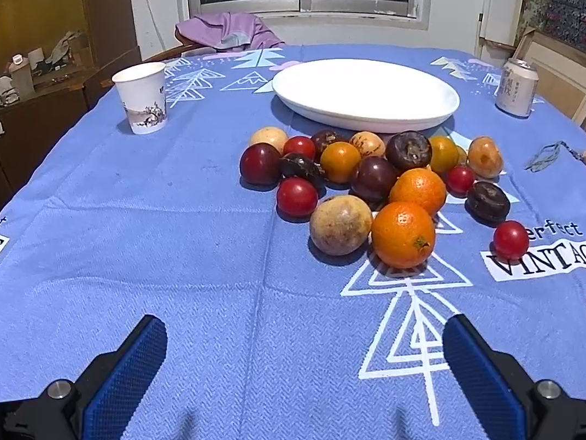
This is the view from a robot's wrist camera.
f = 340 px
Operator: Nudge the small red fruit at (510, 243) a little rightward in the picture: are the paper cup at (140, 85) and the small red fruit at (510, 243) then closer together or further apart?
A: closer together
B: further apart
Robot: B
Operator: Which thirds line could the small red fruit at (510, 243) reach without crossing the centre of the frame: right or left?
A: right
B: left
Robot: A
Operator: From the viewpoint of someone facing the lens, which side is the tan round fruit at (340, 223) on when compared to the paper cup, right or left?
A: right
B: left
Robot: B
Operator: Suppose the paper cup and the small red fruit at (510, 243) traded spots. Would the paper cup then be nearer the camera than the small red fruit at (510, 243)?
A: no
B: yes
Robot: B
